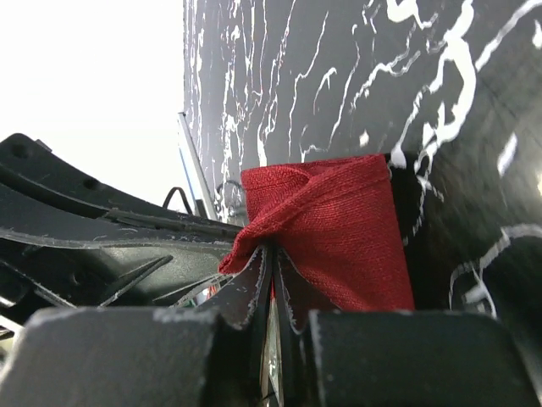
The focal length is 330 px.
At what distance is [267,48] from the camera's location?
0.703ft

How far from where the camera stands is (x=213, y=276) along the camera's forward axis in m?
0.151

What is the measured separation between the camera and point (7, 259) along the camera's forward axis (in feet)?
0.442

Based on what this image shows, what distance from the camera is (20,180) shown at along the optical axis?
0.461ft

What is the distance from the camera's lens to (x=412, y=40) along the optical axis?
0.108 m

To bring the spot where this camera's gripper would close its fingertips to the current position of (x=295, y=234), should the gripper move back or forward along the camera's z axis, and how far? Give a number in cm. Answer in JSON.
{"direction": "back", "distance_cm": 2.7}

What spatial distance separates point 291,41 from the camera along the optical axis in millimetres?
183

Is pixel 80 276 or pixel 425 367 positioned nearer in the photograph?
pixel 425 367

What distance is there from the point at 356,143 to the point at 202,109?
0.320m

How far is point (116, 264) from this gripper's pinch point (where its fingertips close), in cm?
7.2

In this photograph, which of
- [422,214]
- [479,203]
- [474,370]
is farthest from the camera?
[422,214]

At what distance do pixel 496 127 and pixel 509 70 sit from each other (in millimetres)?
14

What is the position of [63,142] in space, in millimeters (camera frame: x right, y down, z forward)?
(-377, -115, 589)

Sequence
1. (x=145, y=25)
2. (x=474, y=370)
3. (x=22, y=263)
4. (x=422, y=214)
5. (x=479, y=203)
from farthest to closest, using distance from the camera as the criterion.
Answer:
(x=145, y=25), (x=22, y=263), (x=422, y=214), (x=479, y=203), (x=474, y=370)

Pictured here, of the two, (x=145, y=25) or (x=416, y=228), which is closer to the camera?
(x=416, y=228)

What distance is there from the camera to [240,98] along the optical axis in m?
0.279

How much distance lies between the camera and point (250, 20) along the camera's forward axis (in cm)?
23.4

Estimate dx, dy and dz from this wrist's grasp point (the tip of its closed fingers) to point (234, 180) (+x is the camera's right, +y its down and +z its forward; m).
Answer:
(-0.038, -0.046, 0.183)

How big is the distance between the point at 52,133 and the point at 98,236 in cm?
55.0

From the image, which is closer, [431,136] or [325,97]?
[431,136]

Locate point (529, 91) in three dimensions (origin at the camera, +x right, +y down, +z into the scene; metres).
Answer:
(0.061, -0.028, 0.079)

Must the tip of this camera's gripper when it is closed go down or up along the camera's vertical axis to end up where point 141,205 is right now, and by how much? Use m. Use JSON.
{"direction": "up", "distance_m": 0.020}

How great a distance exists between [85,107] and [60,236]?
515 millimetres

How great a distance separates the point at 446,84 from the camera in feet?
0.324

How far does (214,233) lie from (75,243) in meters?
0.056

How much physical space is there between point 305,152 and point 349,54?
0.197 feet

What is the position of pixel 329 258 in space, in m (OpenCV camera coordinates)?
(0.019, 0.018, 0.118)
